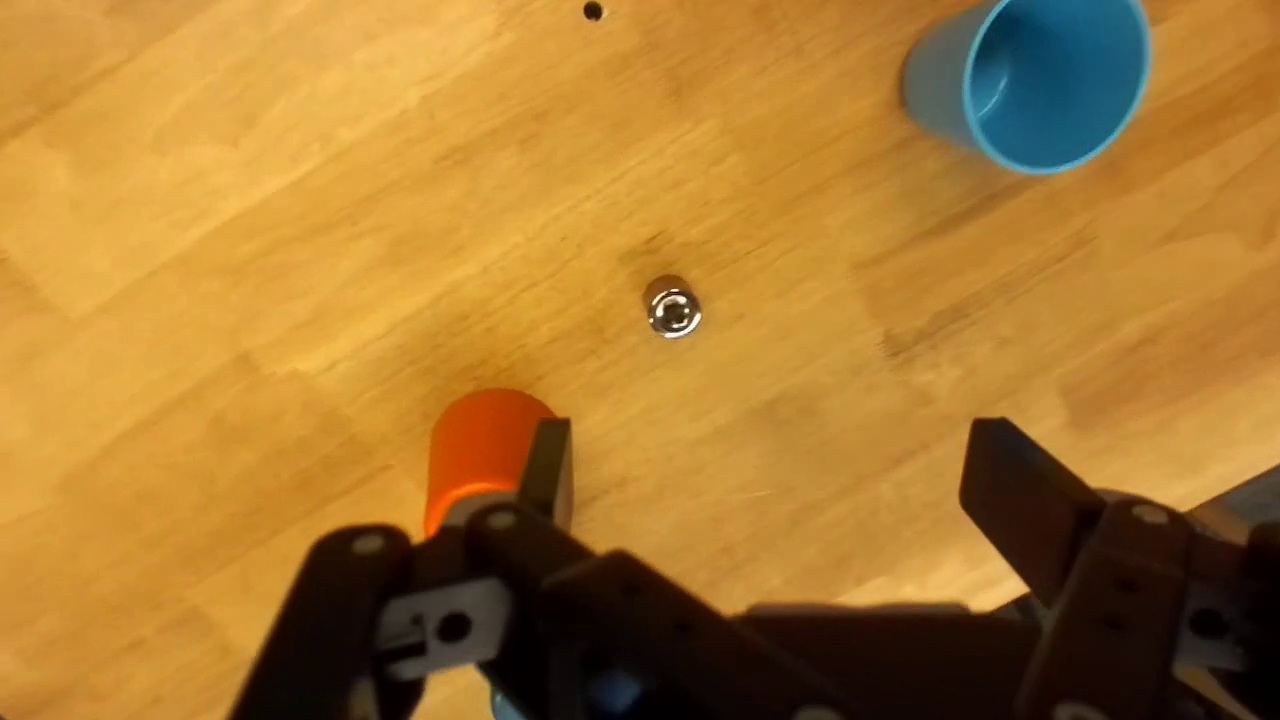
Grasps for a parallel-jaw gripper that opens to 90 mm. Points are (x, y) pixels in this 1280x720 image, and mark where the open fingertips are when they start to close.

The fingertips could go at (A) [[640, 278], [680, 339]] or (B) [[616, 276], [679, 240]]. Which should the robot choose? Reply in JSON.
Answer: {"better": "A", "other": "misses"}

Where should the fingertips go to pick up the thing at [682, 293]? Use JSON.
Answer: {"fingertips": [[629, 321], [712, 285]]}

